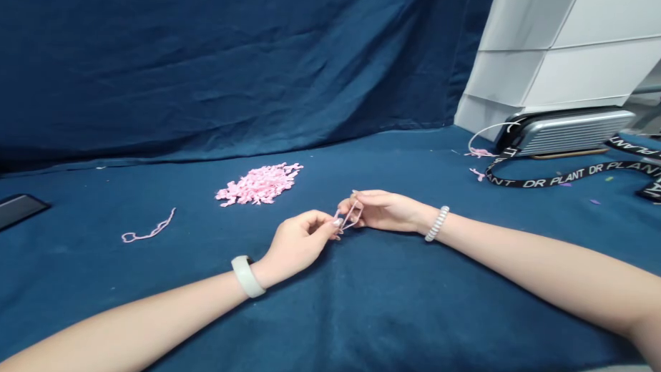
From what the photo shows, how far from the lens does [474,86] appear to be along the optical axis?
1.935ft

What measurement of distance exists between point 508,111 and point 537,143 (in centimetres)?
11.8

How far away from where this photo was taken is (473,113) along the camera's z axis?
0.634 m

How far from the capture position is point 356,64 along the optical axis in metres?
0.531

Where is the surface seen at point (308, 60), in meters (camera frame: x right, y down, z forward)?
(-0.053, -0.394, 0.528)

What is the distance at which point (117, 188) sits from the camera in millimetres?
532

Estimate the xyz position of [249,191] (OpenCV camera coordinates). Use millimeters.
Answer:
(-164, 14, 457)

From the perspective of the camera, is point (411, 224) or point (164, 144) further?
point (164, 144)

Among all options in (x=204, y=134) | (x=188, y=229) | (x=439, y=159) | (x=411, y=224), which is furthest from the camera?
(x=204, y=134)

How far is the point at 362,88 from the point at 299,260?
54.6 centimetres

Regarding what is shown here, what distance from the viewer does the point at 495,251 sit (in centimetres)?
25.0

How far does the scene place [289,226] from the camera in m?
0.282

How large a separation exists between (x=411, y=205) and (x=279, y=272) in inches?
7.66

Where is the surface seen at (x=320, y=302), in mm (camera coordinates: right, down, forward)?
(-11, 173, 253)

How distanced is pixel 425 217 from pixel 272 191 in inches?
11.60

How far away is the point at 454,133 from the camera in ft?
2.220

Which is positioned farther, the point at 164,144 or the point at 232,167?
the point at 164,144

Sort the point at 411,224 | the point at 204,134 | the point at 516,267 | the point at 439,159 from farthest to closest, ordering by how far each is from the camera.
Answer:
1. the point at 204,134
2. the point at 439,159
3. the point at 411,224
4. the point at 516,267

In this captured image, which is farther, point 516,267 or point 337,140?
point 337,140

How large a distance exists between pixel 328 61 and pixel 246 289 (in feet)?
2.017

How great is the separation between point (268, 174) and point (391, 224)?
1.013ft

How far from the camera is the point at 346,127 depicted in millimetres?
642

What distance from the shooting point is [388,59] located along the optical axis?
20.78 inches
